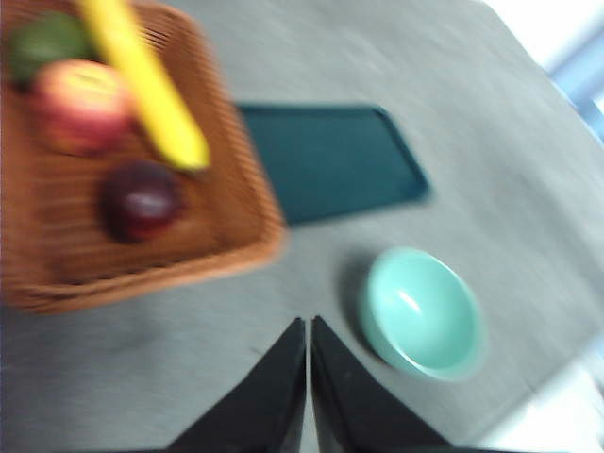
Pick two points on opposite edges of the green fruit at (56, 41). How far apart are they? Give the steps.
Physical span ≈ 6.5 cm
Edge pixels: (9, 62), (83, 30)
Span in the image = √((83 - 9)² + (62 - 30)²) = 81 px
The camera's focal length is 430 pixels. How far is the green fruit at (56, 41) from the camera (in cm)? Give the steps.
Depth = focal length × physical span / span in the image = 430 × 6.5 / 81 = 34.5 cm
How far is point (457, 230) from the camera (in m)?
0.556
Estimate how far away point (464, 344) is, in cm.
40.8
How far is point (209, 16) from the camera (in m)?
0.558
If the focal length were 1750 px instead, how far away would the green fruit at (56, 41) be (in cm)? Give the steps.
Depth = focal length × physical span / span in the image = 1750 × 6.5 / 81 = 140.4 cm
